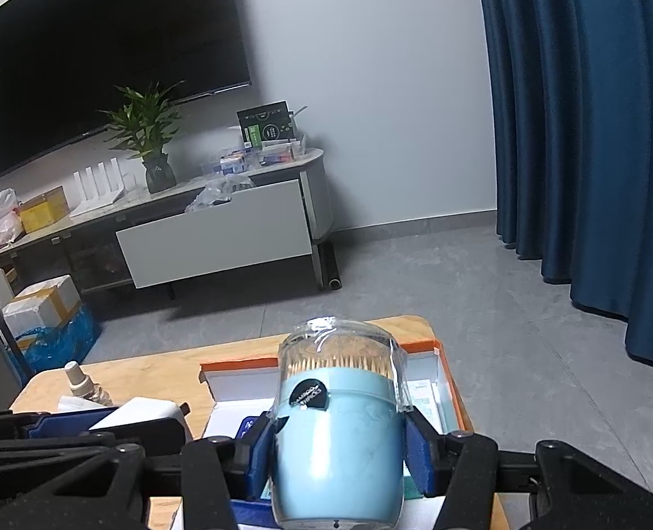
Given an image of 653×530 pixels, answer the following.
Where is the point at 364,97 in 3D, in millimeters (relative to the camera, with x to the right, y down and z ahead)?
(141, -651, 1525)

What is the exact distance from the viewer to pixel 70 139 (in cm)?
144.5

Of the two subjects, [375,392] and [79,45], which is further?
[79,45]

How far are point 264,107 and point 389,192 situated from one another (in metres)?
0.607

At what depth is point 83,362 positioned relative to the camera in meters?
1.277

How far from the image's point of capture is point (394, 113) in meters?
1.549

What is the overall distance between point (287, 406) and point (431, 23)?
1.644 metres

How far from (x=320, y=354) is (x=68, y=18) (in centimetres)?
185.7

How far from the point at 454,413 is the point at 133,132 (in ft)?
4.628

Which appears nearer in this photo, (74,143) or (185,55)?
(185,55)

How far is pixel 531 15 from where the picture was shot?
1045 millimetres

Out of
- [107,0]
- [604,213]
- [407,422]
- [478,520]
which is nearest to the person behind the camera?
[478,520]

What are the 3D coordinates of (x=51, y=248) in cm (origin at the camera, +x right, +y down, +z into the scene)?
(-103.5, -9.7, 134.2)

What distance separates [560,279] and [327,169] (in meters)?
0.966

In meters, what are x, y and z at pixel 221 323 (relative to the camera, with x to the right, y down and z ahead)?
(-0.350, 0.191, 1.356)

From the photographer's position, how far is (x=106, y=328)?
1.462m

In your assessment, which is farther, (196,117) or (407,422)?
(196,117)

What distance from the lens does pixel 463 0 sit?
1.324 metres

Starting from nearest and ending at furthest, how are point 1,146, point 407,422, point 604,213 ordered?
point 407,422, point 604,213, point 1,146

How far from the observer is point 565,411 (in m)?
0.752

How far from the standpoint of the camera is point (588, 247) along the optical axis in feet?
3.285

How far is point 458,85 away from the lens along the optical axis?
1.484 m

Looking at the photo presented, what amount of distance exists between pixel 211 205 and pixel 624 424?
3.978ft
